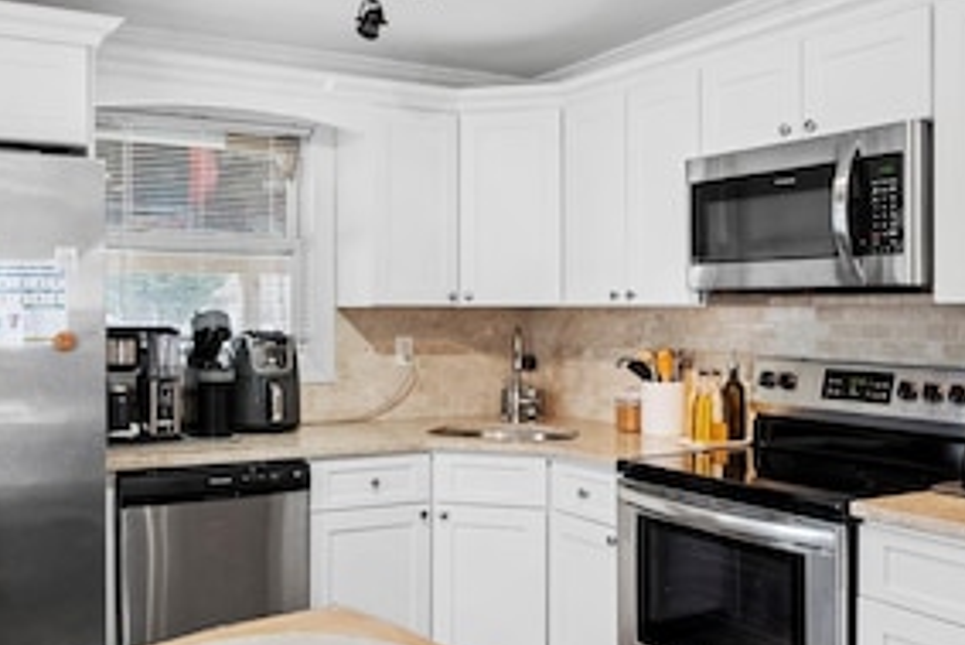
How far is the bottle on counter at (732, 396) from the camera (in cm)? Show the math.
Edges: (730, 364), (738, 441)
Real size ≈ 26.4 cm
Size in the image = √((738 − 730)² + (441 − 364)²) = 77 px
Focal length ≈ 1040 px
Distance = focal length × real size ÷ size in the image = 1040 × 26.4 ÷ 77 = 356.6 cm
